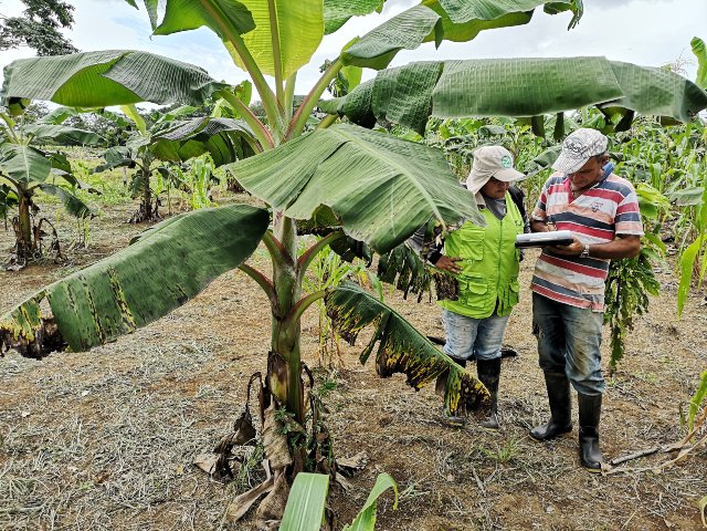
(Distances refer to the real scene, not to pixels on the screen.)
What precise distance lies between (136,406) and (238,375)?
74 cm

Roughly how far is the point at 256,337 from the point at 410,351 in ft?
8.12

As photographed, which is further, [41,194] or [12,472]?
[41,194]

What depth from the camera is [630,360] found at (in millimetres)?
3920

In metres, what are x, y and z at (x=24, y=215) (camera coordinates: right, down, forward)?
(-4.34, -0.66, 6.27)

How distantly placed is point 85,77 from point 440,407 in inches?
107

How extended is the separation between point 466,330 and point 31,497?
2390 mm

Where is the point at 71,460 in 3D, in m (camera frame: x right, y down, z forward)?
(-1.52, 1.05, 2.56)

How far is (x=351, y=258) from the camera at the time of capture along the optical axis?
7.84ft

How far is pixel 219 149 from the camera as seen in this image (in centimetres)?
265

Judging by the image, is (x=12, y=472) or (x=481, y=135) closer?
(x=12, y=472)

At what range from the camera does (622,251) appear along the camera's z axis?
2404 millimetres

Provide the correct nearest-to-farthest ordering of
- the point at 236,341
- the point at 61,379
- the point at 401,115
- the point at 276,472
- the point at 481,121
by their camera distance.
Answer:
the point at 401,115
the point at 276,472
the point at 61,379
the point at 236,341
the point at 481,121

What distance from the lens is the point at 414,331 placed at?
2.22 metres

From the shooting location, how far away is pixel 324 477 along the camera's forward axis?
3.74 ft

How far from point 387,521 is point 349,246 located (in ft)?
4.24

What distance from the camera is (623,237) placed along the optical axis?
7.96 feet

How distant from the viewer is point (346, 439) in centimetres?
283

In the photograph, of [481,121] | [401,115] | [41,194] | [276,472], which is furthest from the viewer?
[41,194]

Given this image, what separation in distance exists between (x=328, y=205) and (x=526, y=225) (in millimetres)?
1964

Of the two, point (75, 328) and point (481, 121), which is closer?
point (75, 328)

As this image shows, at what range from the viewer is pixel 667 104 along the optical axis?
1519 mm

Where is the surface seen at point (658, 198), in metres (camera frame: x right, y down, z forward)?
(1.88, -0.41, 2.92)
